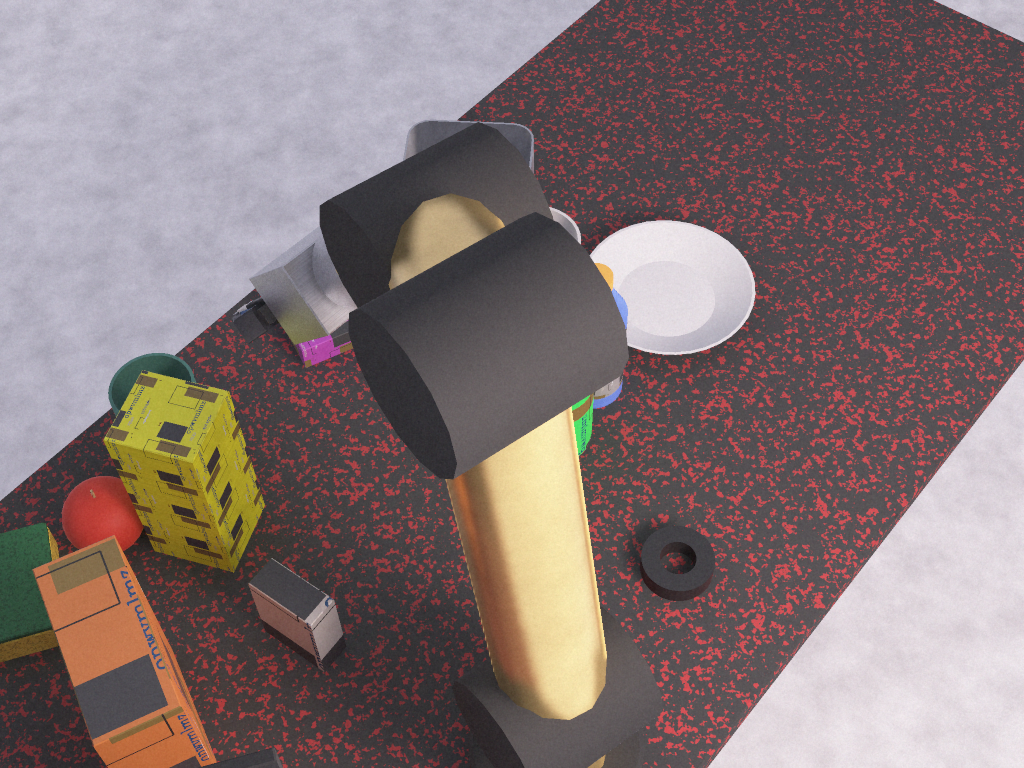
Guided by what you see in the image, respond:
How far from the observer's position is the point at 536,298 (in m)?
0.743

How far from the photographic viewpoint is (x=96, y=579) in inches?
40.25

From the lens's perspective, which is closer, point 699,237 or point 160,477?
point 160,477

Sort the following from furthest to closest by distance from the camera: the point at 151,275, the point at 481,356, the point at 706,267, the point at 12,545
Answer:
the point at 151,275 > the point at 706,267 > the point at 12,545 > the point at 481,356

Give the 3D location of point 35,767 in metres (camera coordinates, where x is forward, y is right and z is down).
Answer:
(1.151, -0.390, 0.314)

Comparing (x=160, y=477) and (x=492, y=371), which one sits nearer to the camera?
(x=492, y=371)

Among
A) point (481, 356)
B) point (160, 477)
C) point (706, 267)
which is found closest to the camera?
point (481, 356)

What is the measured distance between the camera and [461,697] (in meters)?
1.045

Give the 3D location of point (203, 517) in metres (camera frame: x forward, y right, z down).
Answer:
(1.178, -0.258, 0.112)

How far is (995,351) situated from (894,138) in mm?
298

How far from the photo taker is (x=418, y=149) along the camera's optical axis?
1.497 meters

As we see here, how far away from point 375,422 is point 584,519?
0.490 m

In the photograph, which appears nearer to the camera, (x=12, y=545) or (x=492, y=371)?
(x=492, y=371)

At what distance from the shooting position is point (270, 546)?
1267mm

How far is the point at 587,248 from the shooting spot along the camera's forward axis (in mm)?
1465

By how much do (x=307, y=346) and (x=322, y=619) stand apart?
323mm

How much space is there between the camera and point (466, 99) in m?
2.652

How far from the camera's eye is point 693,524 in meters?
1.272

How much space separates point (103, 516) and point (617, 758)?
484 mm

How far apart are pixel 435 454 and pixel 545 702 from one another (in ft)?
0.936

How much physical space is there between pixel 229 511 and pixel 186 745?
0.806 feet

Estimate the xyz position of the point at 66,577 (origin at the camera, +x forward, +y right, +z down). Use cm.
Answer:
(102.4, -32.4, 14.1)

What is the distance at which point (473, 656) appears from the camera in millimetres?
1201
